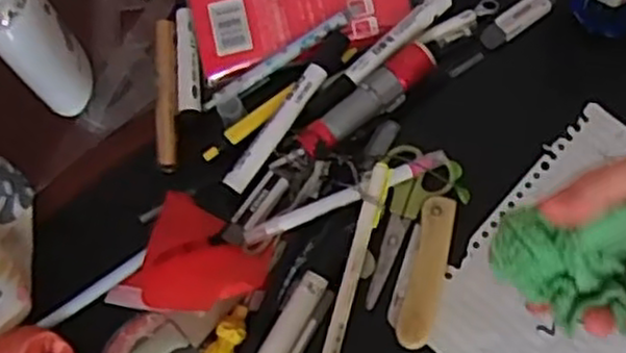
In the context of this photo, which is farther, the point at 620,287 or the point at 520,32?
the point at 520,32

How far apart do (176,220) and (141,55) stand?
144 mm

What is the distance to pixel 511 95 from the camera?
614 millimetres

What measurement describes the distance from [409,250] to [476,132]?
0.580ft

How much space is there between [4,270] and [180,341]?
4.51 inches

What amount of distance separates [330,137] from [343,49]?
85 millimetres

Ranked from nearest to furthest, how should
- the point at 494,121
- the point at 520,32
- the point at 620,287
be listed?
the point at 620,287
the point at 520,32
the point at 494,121

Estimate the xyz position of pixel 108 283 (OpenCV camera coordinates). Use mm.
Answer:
(-135, 71, 519)

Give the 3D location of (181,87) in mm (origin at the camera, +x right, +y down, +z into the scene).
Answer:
(-96, -65, 562)

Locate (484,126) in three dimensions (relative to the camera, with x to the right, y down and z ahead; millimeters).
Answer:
(147, -43, 634)

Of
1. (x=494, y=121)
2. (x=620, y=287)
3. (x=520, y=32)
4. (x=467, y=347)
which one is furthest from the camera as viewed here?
(x=494, y=121)

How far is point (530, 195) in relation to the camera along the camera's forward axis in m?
0.511

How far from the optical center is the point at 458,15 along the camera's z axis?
1.845 feet

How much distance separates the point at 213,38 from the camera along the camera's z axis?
57.1cm

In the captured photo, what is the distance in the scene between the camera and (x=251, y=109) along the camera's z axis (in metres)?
0.560

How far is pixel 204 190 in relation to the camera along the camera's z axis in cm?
53.6

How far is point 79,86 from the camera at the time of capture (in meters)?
0.560

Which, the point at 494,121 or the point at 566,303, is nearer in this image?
the point at 566,303

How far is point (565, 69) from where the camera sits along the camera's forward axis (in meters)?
0.592

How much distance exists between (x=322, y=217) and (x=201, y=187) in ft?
0.301

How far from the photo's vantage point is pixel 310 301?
1.595ft

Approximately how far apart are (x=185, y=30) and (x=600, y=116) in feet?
1.026

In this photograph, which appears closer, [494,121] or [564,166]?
[564,166]
